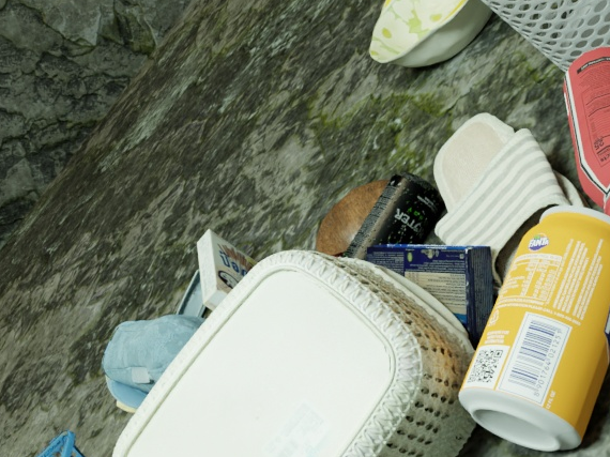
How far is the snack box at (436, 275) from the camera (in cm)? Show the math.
Edge pixels: (367, 247), (481, 336)
Real size across the view ≈ 11.3 cm
Apparent size = √((481 - 367)² + (336 - 247)²) = 145 px
Focal length ≈ 980 px
Distance = focal length · real size / apparent size = 980 · 11.3 / 145 = 76.4 cm
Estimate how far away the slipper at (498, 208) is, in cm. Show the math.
Edge pixels: (480, 113), (498, 284)
Real size across the view ≈ 14.0 cm
Apparent size = √((498 - 480)² + (284 - 113)²) = 172 px
Distance = focal length · real size / apparent size = 980 · 14.0 / 172 = 79.8 cm
